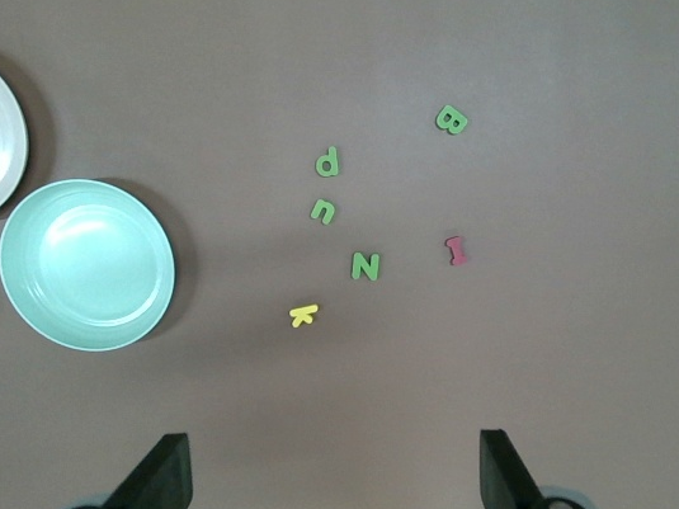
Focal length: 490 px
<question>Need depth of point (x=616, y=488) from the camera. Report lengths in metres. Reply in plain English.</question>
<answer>Seen from the camera, point (x=616, y=488) lies at a depth of 0.610 metres.</answer>
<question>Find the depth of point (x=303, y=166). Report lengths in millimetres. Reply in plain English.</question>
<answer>Along the camera's viewing axis, point (x=303, y=166) is 562 millimetres out.</answer>
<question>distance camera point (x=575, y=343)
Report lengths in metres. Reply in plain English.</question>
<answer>From the lens, point (x=575, y=343) is about 0.581 metres away.</answer>
